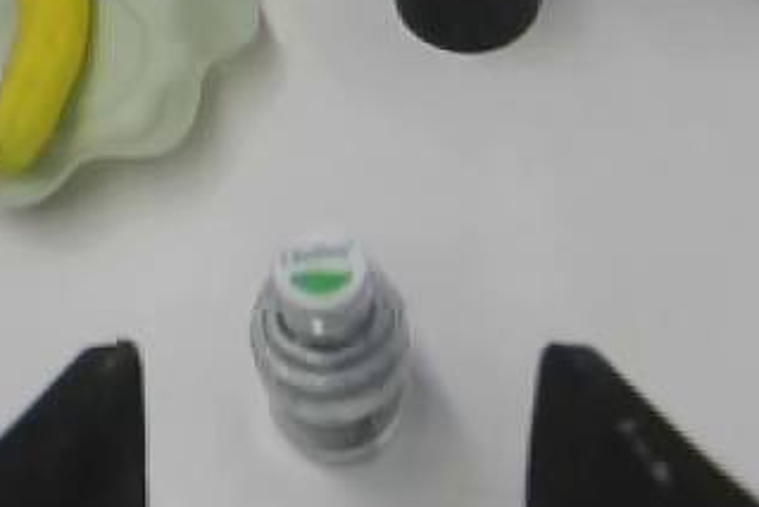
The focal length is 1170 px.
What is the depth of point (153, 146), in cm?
54.5
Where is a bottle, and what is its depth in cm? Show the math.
Location: (331, 324)
Edge pixels: (253, 349), (408, 349)
Span in pixels = 408 - 253 = 155 px
Physical span ≈ 5.4 cm
Depth = focal length × physical span / span in pixels = 1170 × 5.4 / 155 = 40.8 cm
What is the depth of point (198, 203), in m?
0.57
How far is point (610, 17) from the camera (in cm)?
60.4
